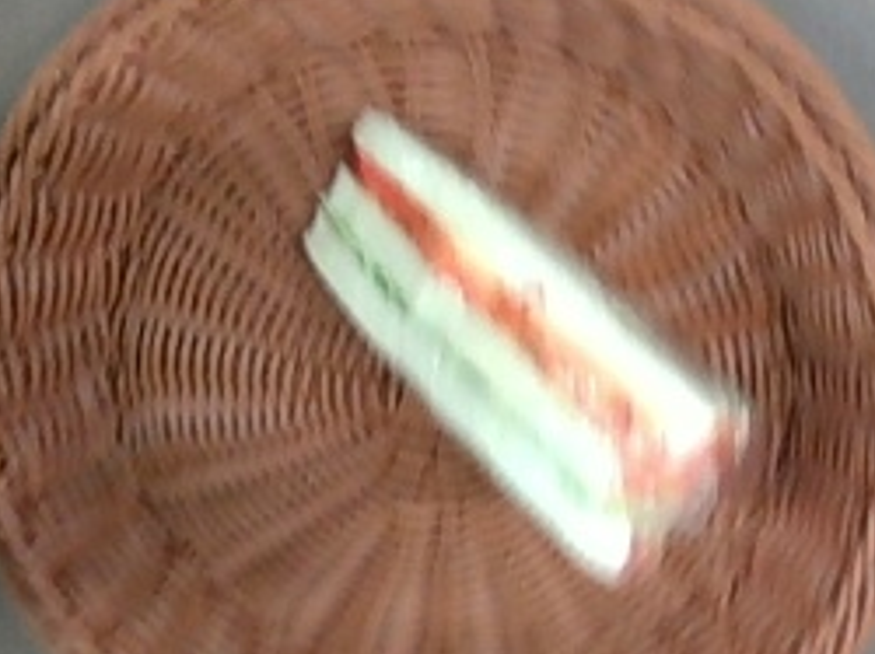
Q: At the same range, which of the sandwich or the basket at (148, 515) would return fewer points to a depth camera?
A: the sandwich
Q: Which would take more wrapping paper to cover completely, the basket at (148, 515) or the sandwich?
A: the basket
